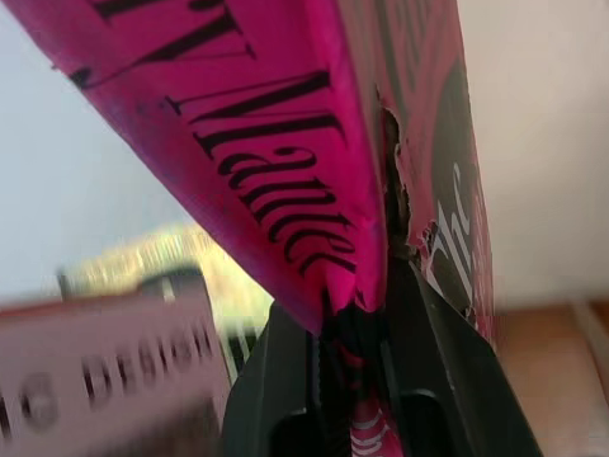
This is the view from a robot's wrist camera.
Estimate depth: the point at column 241, row 410. Reply in plain English.
=> Along the camera's viewing axis, the point at column 241, row 410 is 67mm out.
From where this photo was taken, how far away is the point at column 308, row 173? Reply in plain English.
=> The camera is separated from the point at column 308, row 173 by 62mm.
Compute the depth of the point at column 353, row 422 in camera coordinates. Reply in plain English.
=> The range from the camera to the point at column 353, row 422 is 80mm.
Relative to the camera, is the point at column 553, row 76 nearer than the point at column 466, row 337?
=> Nope
The point at column 218, row 232 is less than 84mm from camera, true?
=> Yep
Check: the point at column 354, row 31 nearer than 130mm to camera?
=> Yep
